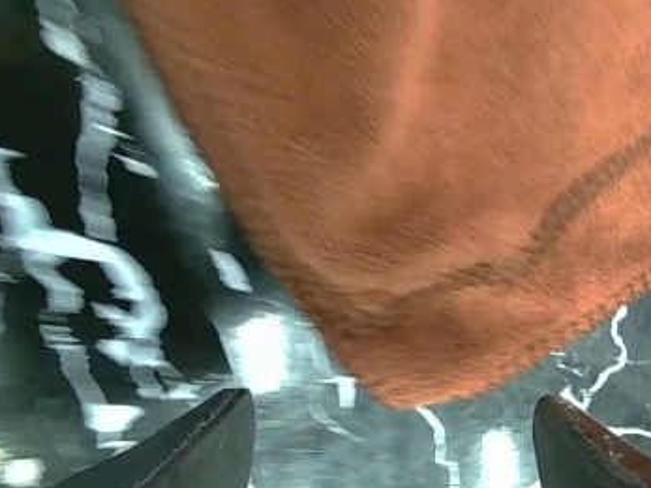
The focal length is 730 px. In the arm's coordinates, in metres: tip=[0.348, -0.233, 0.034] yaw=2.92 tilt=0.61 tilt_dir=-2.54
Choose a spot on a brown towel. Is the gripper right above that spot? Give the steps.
Brown towel: pixel (481, 92)
Going straight down, the gripper lands at: (355, 370)
Offset right in the image ~ 0.025 m
Offset up in the image ~ 0.060 m
Image right, in the arm's axes = (cos(yaw), sin(yaw)) = (cos(2.92), sin(2.92)) = (-0.976, 0.220)
Image up, in the arm's axes = (-sin(yaw), cos(yaw)) = (-0.220, -0.976)
Move = offset right * image right + offset up * image up = 0.025 * (-0.976, 0.220) + 0.060 * (-0.220, -0.976) = (-0.038, -0.053) m
New position = tip + move = (0.348, -0.233) + (-0.038, -0.053) = (0.310, -0.286) m
Length of the move = sqrt((-0.038)**2 + (-0.053)**2) = 0.065 m
Lined up (within 0.02 m)? 0.065 >= 0.02, so no
